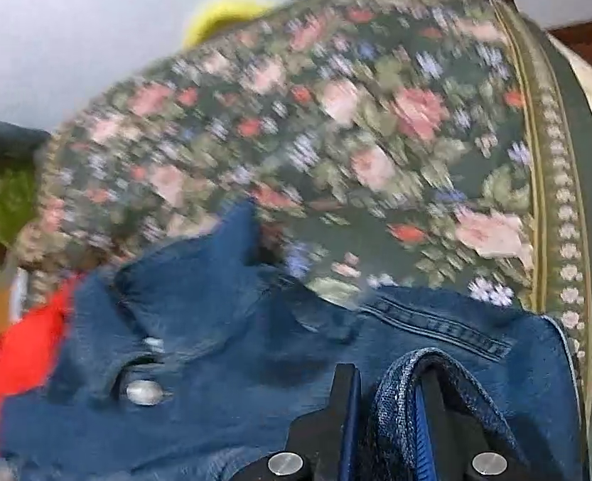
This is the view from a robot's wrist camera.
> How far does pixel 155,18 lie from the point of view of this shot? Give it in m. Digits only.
1.217
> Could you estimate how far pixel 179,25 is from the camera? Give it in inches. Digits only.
48.7
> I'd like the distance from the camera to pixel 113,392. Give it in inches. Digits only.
10.3
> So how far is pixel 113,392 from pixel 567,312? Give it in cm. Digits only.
28.1
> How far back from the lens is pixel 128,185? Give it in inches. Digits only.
20.7
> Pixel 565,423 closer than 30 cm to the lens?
Yes.
